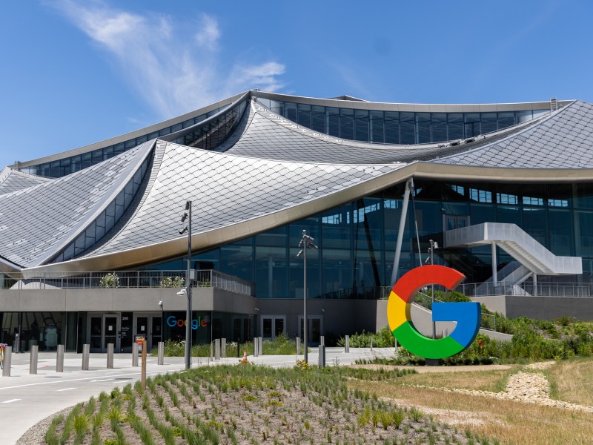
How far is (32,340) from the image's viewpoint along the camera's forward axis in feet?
129

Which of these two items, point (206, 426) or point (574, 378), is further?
point (574, 378)

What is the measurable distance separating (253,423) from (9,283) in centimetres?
3095

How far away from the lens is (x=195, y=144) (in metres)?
62.5

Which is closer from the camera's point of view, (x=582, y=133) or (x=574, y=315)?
(x=574, y=315)

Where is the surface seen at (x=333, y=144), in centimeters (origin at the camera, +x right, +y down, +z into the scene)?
(320, -669, 6044)

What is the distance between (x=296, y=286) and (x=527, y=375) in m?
25.2

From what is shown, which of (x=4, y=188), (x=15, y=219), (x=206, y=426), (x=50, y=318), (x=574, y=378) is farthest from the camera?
(x=4, y=188)

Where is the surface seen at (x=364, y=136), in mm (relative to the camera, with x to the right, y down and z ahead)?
(6502, -8208, 67688)

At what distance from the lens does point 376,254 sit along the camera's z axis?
48344 mm

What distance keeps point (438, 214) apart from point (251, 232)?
47.4 ft

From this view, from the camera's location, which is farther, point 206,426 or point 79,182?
point 79,182

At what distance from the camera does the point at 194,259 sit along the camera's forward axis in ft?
144

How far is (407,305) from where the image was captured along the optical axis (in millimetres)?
28891

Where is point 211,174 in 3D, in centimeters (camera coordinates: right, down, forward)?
(-600, -338, 4991)

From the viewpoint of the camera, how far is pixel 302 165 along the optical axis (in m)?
49.8

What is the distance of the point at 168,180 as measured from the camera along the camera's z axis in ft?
163

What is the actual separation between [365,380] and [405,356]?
883 centimetres

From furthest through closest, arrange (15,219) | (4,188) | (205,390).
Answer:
(4,188) → (15,219) → (205,390)

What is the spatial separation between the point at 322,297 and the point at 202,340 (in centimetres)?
1131

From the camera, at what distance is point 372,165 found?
48.5 m

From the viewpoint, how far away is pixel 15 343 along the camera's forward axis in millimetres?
39188

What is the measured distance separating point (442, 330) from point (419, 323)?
2254mm
